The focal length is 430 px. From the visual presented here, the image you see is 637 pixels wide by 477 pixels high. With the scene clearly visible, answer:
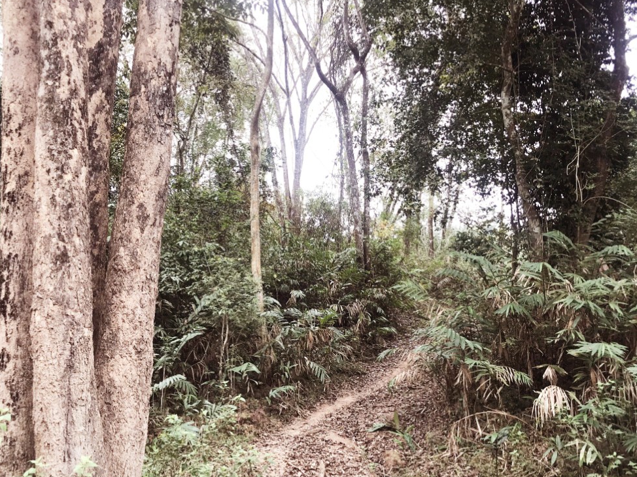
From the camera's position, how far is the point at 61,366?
2.83 meters

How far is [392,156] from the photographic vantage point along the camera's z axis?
37.3ft

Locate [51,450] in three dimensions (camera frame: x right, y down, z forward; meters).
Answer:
(-1.69, 1.35, 2.76)

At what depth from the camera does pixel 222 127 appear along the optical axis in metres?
20.5

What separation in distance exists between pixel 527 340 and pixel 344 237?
10095 millimetres

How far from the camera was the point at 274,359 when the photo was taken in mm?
8259

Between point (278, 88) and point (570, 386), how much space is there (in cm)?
2012

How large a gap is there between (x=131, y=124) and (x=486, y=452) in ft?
18.9

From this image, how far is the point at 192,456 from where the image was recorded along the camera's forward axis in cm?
504

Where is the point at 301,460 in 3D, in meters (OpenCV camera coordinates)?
(-0.25, 3.24, 6.29)

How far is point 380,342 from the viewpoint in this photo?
11609mm

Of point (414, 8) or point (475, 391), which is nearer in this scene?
point (475, 391)

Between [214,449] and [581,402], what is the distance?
16.0 feet

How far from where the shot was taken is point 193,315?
296 inches

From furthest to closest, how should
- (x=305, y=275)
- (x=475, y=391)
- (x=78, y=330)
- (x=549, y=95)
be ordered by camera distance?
1. (x=305, y=275)
2. (x=549, y=95)
3. (x=475, y=391)
4. (x=78, y=330)

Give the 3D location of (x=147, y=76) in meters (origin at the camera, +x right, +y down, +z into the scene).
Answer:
(-1.37, -1.30, 3.51)

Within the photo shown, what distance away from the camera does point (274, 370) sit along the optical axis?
838 cm

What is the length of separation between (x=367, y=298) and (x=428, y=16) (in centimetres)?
713

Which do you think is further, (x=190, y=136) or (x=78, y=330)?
(x=190, y=136)

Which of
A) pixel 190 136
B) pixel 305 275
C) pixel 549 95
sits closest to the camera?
pixel 549 95

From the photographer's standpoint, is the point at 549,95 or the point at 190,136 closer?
the point at 549,95

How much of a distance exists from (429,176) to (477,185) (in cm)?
120

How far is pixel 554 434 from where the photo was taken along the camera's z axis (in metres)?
5.56
